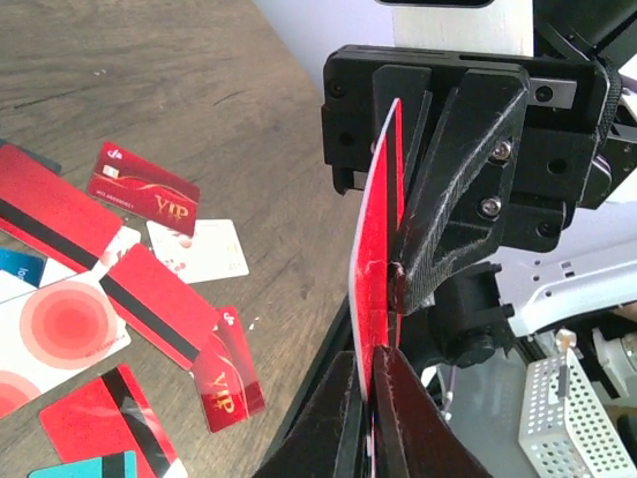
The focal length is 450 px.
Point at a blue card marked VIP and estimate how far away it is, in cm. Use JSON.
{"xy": [114, 468], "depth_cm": 25.4}
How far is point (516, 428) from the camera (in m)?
0.69
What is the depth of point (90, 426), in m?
0.26
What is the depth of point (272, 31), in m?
0.66
